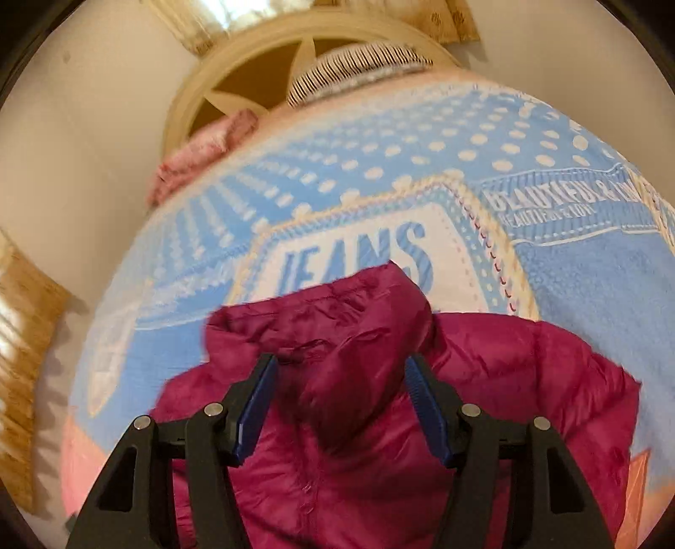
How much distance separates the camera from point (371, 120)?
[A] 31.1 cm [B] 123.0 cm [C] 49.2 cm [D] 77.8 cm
[C] 49.2 cm
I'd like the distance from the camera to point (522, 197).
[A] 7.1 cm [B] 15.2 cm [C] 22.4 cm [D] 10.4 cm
[C] 22.4 cm
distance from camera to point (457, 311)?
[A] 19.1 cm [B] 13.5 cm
[A] 19.1 cm
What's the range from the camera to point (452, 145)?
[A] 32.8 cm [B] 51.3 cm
[A] 32.8 cm
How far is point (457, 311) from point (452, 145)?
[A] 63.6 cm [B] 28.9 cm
[B] 28.9 cm
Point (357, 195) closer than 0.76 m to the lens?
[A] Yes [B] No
[A] Yes
